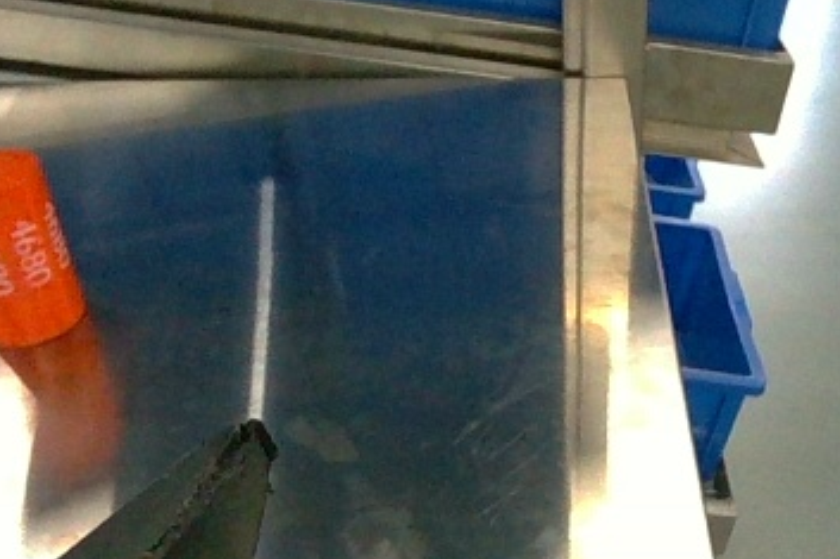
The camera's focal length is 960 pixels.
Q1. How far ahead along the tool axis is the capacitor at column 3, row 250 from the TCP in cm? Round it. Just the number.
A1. 29

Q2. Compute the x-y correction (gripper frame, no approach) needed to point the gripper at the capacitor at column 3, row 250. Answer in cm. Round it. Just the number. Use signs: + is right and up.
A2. [-26, -15]

